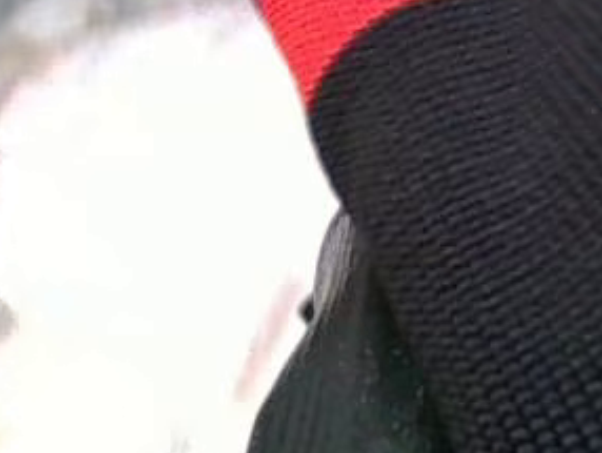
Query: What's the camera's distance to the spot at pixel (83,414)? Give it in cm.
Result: 104.6 centimetres.
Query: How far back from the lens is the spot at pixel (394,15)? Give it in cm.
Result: 6.2 centimetres.
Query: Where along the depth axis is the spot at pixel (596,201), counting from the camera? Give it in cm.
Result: 5.3 centimetres.
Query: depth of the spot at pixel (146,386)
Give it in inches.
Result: 40.9 inches.
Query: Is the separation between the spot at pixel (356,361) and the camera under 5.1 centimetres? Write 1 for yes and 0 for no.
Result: 0
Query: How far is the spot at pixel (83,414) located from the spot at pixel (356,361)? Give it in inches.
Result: 40.7 inches.
